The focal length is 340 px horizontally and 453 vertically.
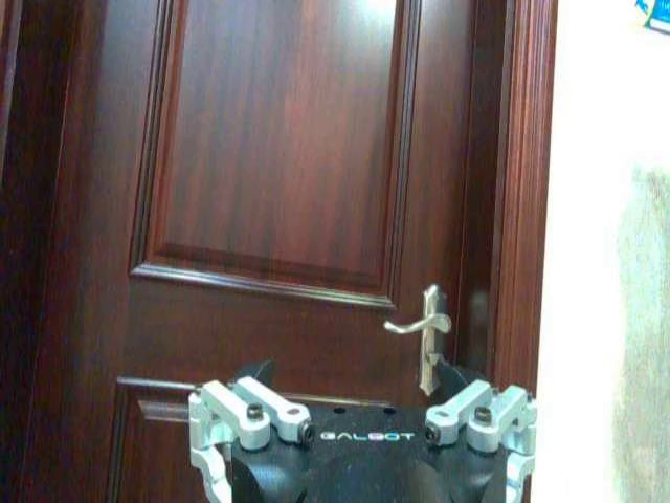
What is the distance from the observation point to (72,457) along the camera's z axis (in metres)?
0.494

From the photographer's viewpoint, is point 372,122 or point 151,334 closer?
point 151,334

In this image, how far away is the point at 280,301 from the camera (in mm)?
548

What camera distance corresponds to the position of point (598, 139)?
0.541m

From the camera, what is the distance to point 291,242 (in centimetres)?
55.9

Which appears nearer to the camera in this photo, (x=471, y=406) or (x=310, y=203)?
(x=471, y=406)

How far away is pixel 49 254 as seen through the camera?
495mm

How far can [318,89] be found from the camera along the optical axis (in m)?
0.579

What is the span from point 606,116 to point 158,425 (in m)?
0.796

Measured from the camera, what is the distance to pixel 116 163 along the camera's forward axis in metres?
0.520

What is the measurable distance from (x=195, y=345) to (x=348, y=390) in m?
0.247

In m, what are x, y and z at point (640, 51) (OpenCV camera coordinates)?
(0.509, -0.257, 0.560)

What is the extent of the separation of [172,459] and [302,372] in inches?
8.49

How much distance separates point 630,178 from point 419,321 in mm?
388

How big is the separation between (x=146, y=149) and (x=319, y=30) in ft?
1.048

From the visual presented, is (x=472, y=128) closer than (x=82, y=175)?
No

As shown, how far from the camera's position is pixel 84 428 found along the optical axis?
498 mm

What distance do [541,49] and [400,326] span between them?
388 mm

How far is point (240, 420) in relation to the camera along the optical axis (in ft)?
0.434

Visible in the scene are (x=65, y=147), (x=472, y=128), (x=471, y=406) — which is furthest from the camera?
(x=472, y=128)

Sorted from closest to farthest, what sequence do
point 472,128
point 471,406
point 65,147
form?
point 471,406 → point 65,147 → point 472,128

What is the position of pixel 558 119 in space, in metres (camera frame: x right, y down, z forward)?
(0.356, -0.164, 0.535)

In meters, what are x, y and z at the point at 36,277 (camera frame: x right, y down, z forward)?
(-0.416, 0.020, 0.475)
